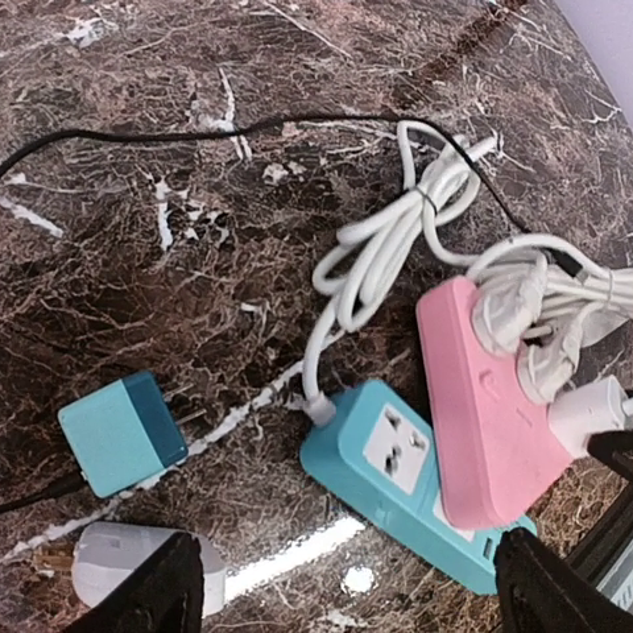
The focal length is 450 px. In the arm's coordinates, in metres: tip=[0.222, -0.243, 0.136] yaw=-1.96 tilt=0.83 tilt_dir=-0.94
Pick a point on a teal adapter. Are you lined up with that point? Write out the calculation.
Teal adapter: pixel (120, 433)
Spot straight below the gripper: (224, 494)
Gap right in the picture: about -0.050 m
Gap up in the picture: about 0.027 m
Picture right, in the arm's axes = (cos(yaw), sin(yaw)) = (cos(-1.96), sin(-1.96)) = (-0.379, -0.925)
Picture up, in the arm's axes = (-sin(yaw), cos(yaw)) = (0.925, -0.379)
Move = gap right * picture right + gap up * picture up = -0.050 * (-0.379, -0.925) + 0.027 * (0.925, -0.379) = (0.044, 0.036) m
Target = tip + move = (0.222, -0.243) + (0.044, 0.036) = (0.266, -0.207) m
Length of the move = sqrt(0.044^2 + 0.036^2) = 0.057 m
Lined up (within 0.02 m)? 0.057 >= 0.02, so no
